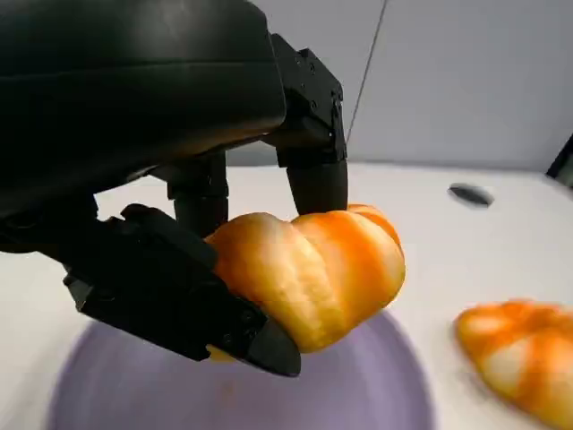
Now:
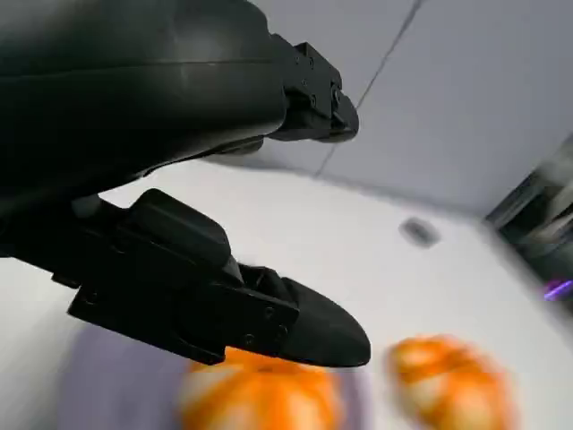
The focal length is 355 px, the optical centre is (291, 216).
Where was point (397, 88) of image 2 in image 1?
[405, 38]
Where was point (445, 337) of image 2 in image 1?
[522, 301]
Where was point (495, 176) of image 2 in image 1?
[546, 117]
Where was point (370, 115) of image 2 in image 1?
[381, 76]
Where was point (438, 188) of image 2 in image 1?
[480, 145]
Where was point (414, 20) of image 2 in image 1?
out of view
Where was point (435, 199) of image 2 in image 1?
[480, 158]
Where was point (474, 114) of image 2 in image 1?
[501, 47]
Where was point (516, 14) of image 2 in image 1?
out of view
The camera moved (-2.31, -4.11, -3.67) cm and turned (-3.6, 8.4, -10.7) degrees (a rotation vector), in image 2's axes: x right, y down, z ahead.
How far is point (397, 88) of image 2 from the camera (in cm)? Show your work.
In image 1: (405, 38)
Lens distortion: small
Corrected for the turn = (405, 38) rotated by (3.6, -8.4, 10.7) degrees = (385, 37)
Parallax in y = 37 - 88 = -51 px
Pixels from centre = 37 - 216 = -179 px
Depth = (focal length × move down - pixels from centre × move ahead) / parallax = (355 × (-4.11) - (-179) × (-3.67)) / (-51) = (-1459.05 - 656.93) / (-51) = -2115.98 / (-51) = 41.5 cm
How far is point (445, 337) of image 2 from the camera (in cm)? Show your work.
In image 1: (522, 301)
Lens distortion: small
Corrected for the turn = (522, 301) rotated by (3.6, -8.4, 10.7) degrees = (436, 305)
Parallax in y = 305 - 337 = -32 px
Pixels from centre = 305 - 216 = 89 px
Depth = (focal length × move down - pixels from centre × move ahead) / parallax = (355 × (-4.11) - 89 × (-3.67)) / (-32) = (-1459.05 - (-326.63)) / (-32) = -1132.42 / (-32) = 35.4 cm
